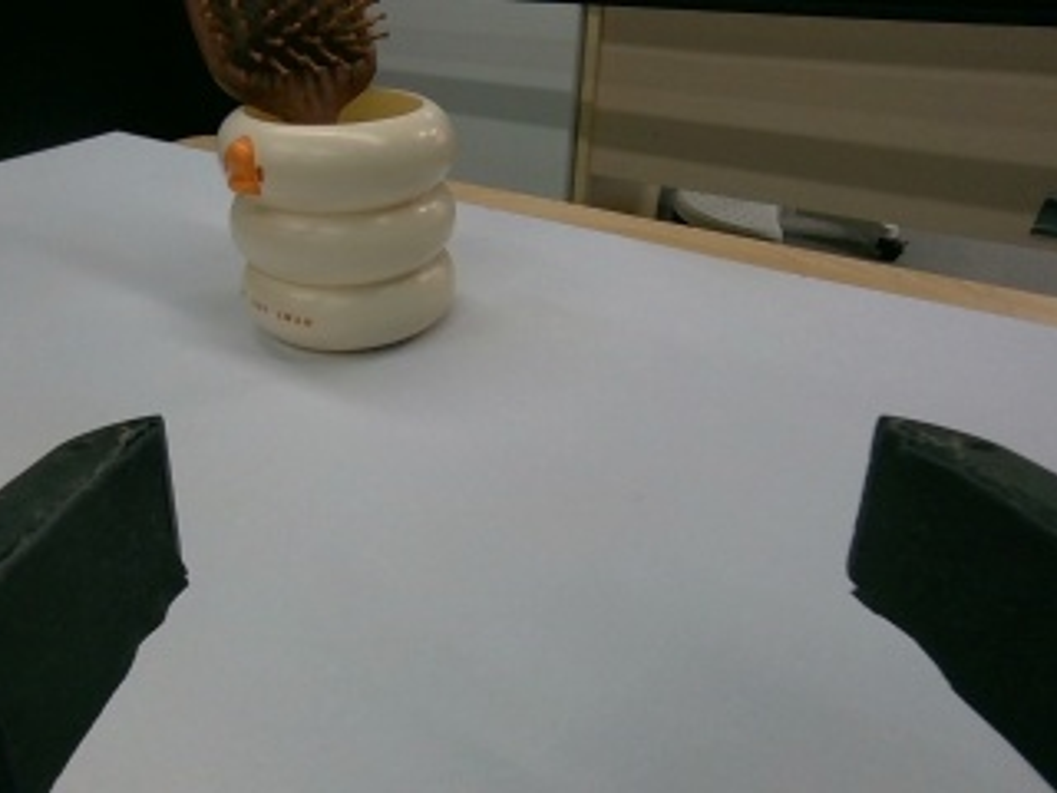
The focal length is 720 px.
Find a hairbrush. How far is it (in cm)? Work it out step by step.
Position in the image: (285, 47)
Opposite edges: (206, 62), (374, 62)
Apparent span = 374 - 206 = 168 px
Real span: about 7.2 cm
Depth = focal length * real span / apparent span = 720 * 7.2 / 168 = 30.9 cm
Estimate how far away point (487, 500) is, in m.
0.246
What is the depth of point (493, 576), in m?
0.217
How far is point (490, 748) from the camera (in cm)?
17.2
